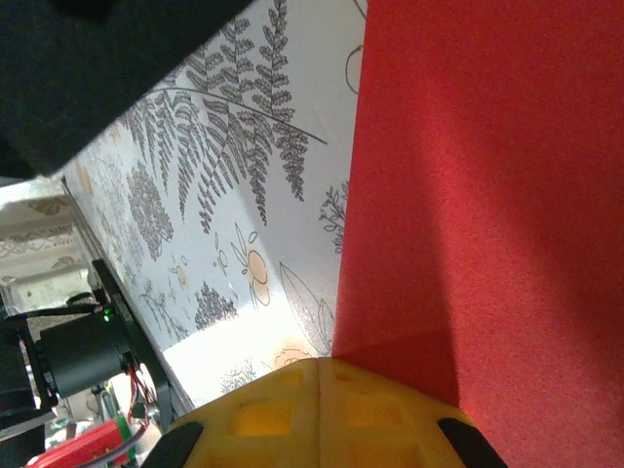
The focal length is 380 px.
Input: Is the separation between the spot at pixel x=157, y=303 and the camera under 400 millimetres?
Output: Yes
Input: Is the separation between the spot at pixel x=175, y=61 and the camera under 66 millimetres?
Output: Yes
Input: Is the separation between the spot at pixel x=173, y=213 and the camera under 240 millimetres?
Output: Yes
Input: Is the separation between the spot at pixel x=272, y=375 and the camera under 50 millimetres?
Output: No
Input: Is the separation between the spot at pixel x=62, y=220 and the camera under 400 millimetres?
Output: No
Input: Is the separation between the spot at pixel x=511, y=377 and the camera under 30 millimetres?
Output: No
